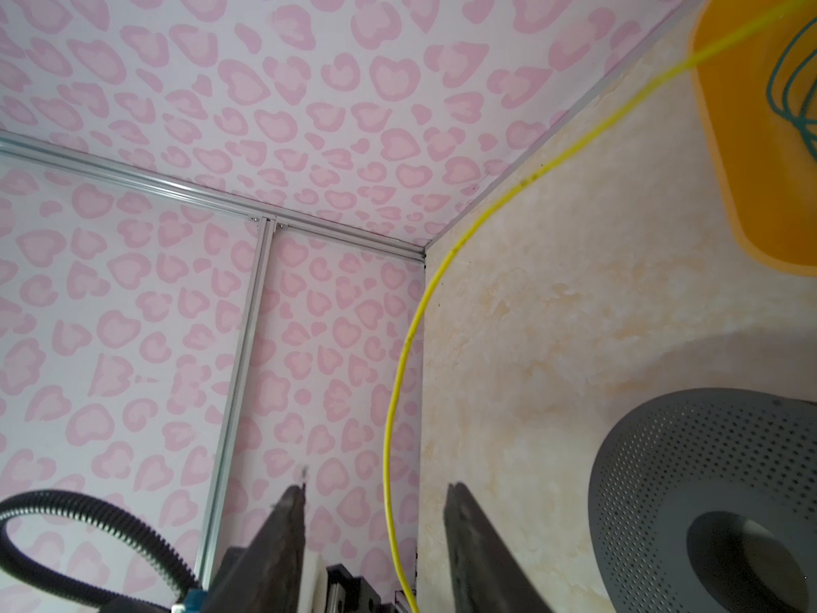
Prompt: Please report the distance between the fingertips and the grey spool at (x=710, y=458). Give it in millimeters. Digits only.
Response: 266

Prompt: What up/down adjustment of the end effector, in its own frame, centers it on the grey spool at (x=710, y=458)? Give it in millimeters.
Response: 98 down

